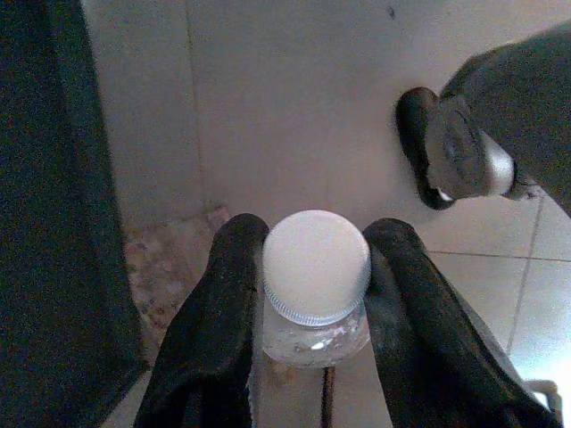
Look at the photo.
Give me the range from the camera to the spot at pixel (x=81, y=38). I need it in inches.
Approximately 24.7 inches.
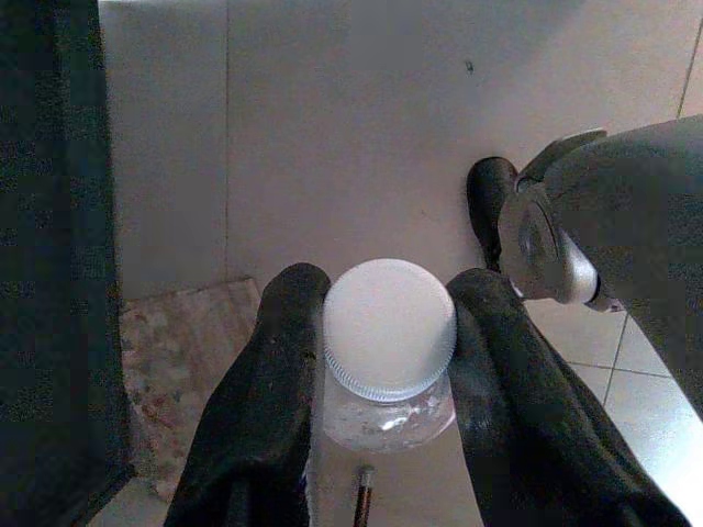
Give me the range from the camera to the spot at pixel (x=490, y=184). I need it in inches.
Approximately 22.7 inches.
